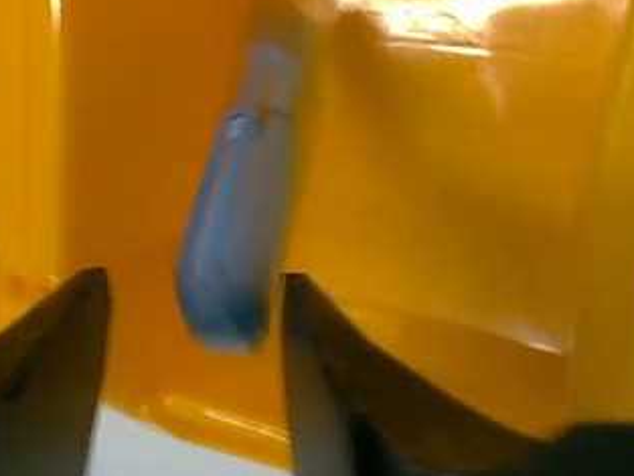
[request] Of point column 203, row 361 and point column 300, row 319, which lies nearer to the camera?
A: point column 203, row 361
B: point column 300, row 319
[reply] B
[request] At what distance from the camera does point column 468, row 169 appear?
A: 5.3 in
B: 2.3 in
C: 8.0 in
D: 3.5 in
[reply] C
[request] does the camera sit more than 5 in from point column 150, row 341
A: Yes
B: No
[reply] A
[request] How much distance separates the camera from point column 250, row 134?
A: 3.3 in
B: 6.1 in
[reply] B
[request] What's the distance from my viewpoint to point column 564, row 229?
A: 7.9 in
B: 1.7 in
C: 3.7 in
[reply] A
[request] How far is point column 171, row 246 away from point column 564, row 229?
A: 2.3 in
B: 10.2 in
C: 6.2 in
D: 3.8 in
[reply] D
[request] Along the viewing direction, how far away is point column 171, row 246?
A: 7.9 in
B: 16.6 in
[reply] A
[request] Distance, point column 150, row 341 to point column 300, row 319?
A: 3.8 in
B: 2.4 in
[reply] A
